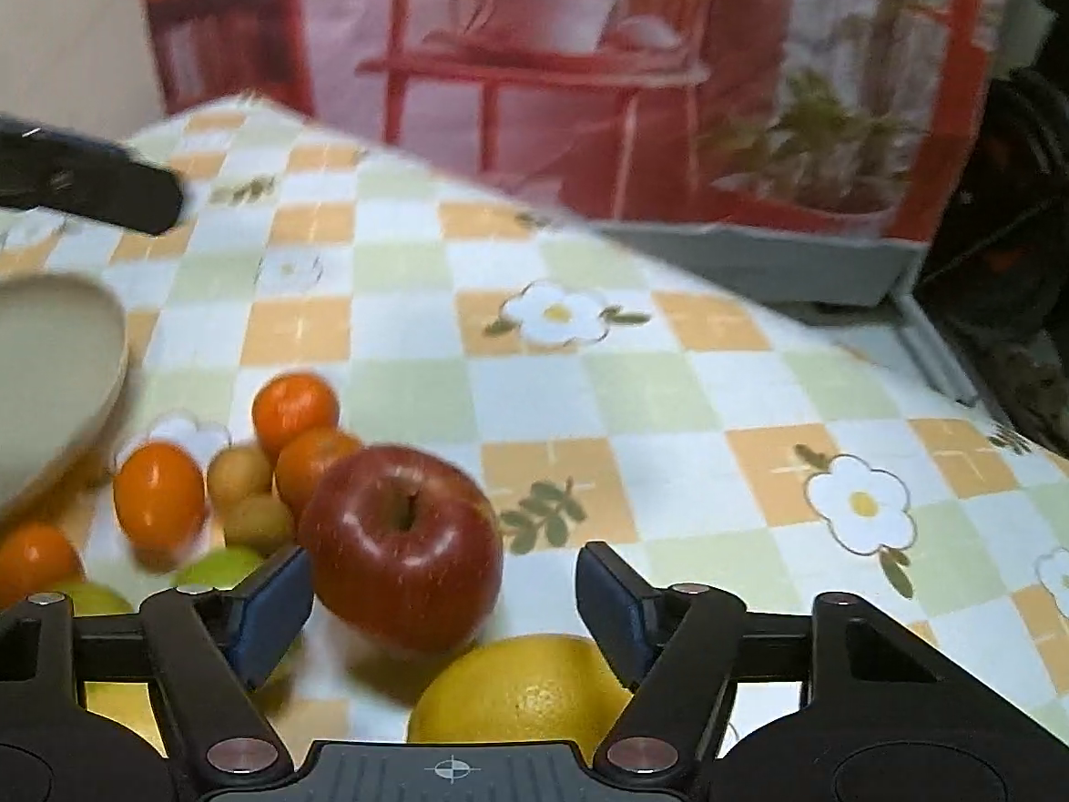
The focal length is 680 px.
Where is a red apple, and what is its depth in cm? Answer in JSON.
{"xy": [396, 531], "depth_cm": 19.5}
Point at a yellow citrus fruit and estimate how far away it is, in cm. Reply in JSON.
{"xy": [523, 686], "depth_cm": 15.9}
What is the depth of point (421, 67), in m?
0.808
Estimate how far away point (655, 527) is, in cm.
25.3
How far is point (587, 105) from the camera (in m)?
0.839
